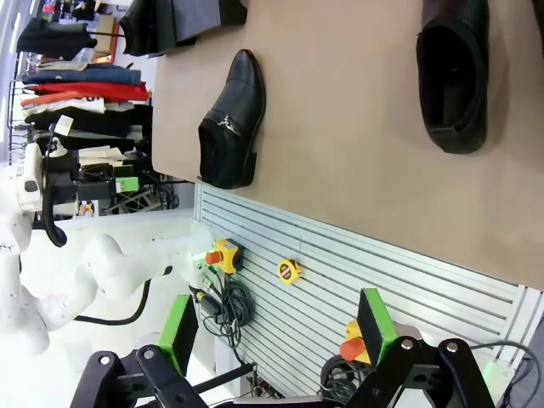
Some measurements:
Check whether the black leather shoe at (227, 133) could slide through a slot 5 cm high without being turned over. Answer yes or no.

No

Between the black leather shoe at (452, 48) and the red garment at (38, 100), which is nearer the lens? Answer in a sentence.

The closer one is the black leather shoe.

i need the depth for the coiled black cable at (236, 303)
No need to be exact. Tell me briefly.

About 91 cm from the camera.

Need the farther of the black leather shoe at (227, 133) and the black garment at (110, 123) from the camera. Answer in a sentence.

The black garment is further.

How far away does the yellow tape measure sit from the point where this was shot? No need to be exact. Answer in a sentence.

It's about 73 cm away.

